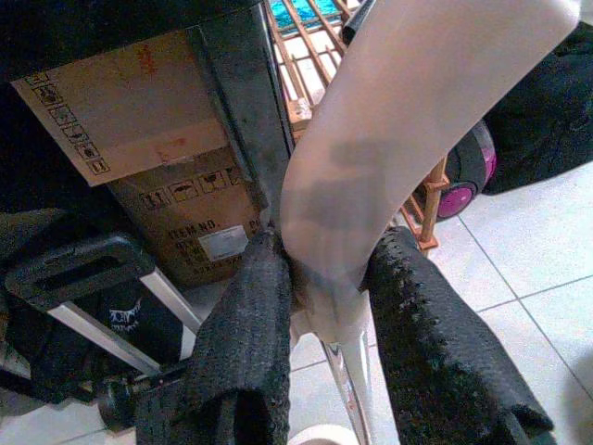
<question>Camera distance of the spot at x=448, y=311?</question>
<answer>Roughly 6.3 centimeters.</answer>
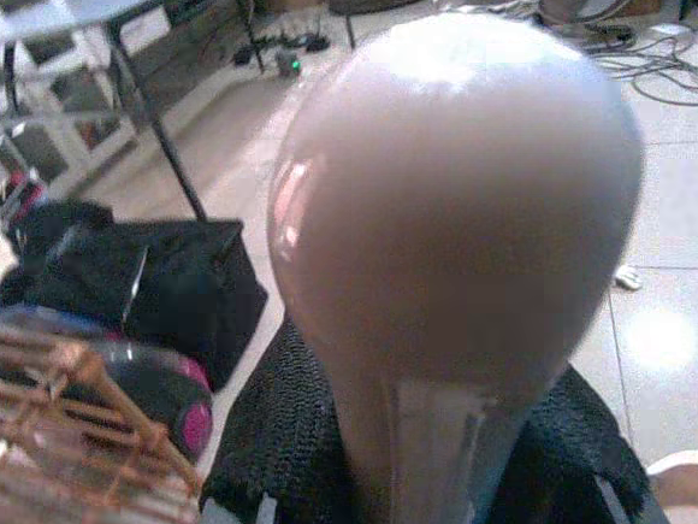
<question>Camera distance of the spot at x=586, y=395?</question>
<answer>Roughly 6.7 centimeters.</answer>
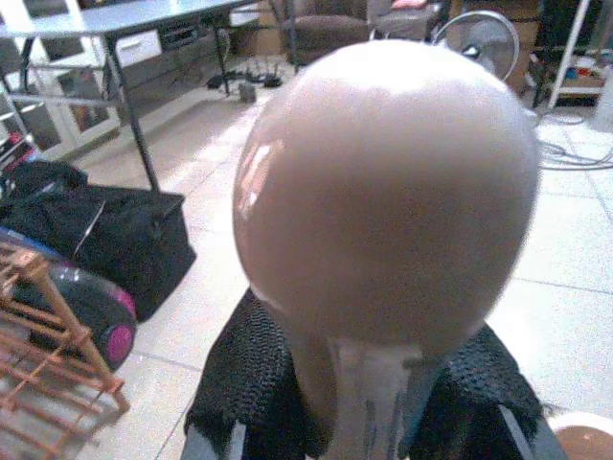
<question>Camera distance of the spot at x=91, y=353?</question>
<answer>Roughly 77.1 centimeters.</answer>
